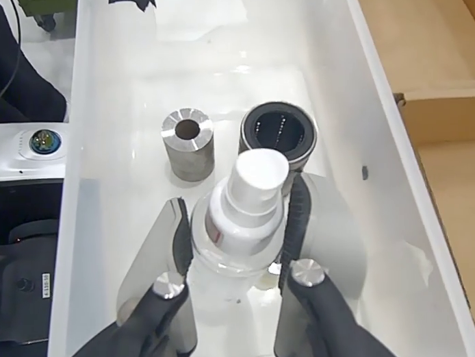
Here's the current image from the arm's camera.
**Question:** What's the end-to-end length of the grey metal cylinder? I need it in inches. Number only.
**Answer:** 2.3

**Question:** So how far away from us is the grey metal cylinder in this picture? I need it in inches. Number only.
**Answer:** 9.3

**Question:** Before I do anything, I need to know how wide the grey metal cylinder is. I need it in inches. Number only.
**Answer:** 1.4

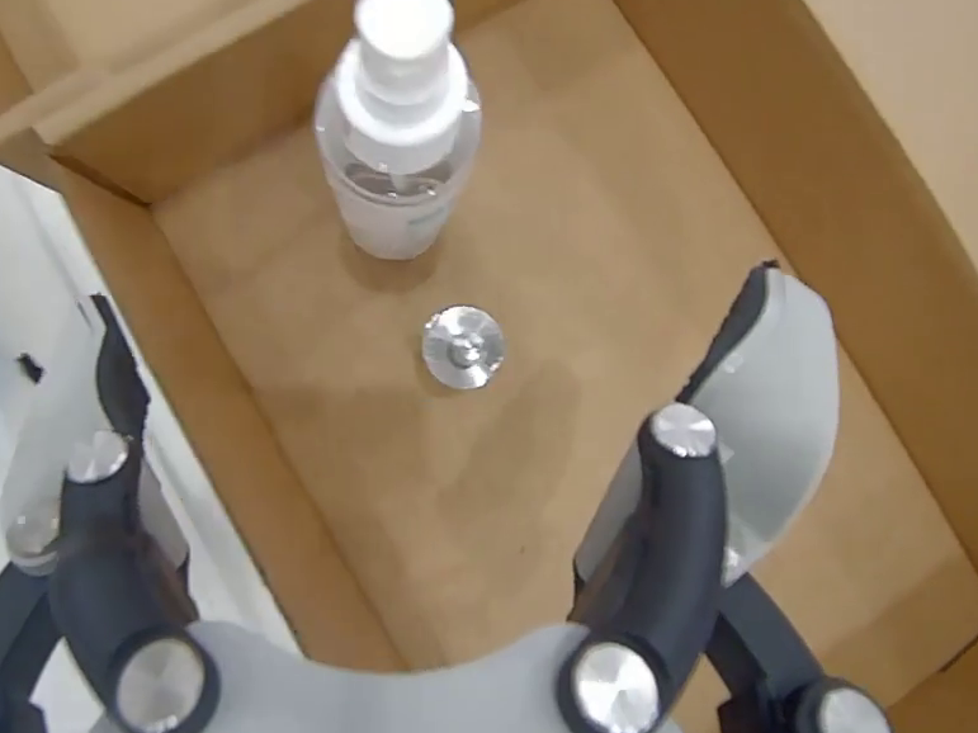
**Question:** So how far away from us is the disc in this picture? I need it in inches. Number only.
**Answer:** 8.7

**Question:** Before I do anything, I need to know how wide the disc is. I need it in inches. Number only.
**Answer:** 1.2

